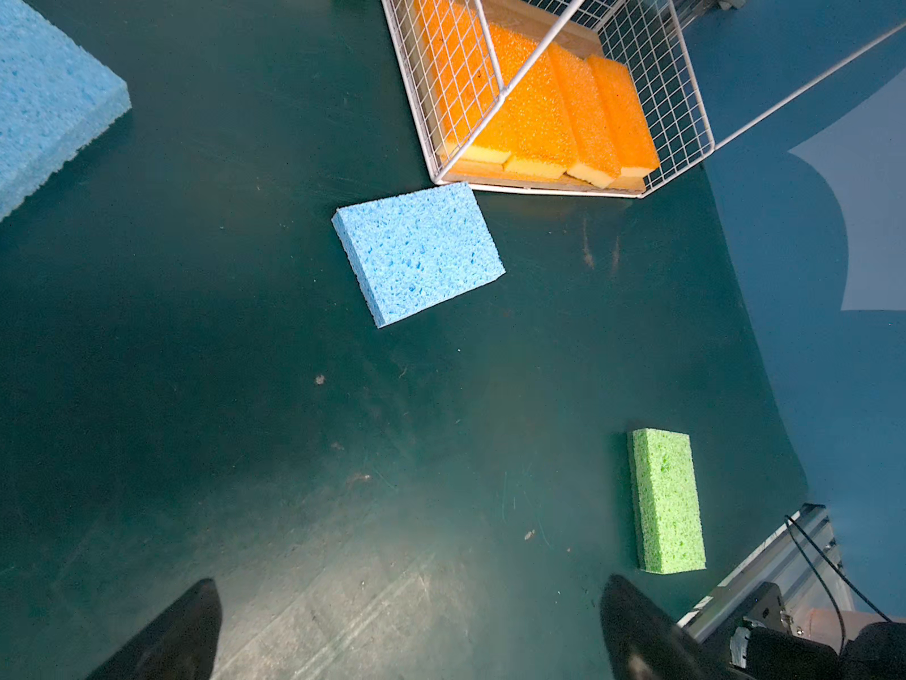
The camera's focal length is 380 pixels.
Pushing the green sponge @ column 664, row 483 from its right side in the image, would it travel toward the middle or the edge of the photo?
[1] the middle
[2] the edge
[1]
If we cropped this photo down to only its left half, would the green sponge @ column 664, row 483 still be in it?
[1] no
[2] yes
[1]
